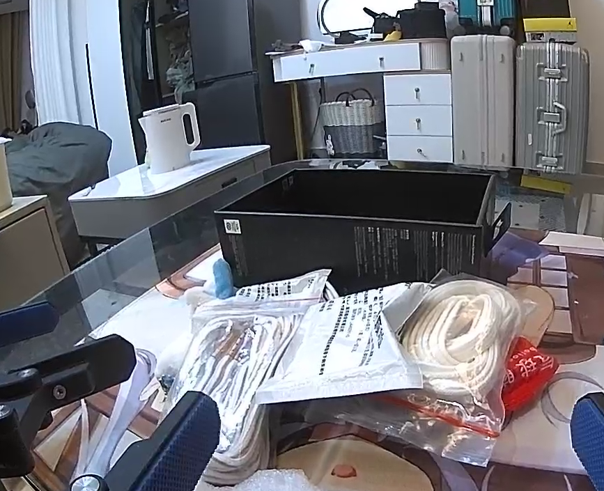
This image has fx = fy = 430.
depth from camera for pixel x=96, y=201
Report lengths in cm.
~129.1 centimetres

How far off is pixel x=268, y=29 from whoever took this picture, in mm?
~2290 millimetres

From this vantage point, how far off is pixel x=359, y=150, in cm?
~226.0 centimetres

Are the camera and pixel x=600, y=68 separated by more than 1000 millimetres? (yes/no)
yes

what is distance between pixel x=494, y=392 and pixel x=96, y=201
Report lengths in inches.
~54.6 inches

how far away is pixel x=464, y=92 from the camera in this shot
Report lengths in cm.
~179.2 centimetres

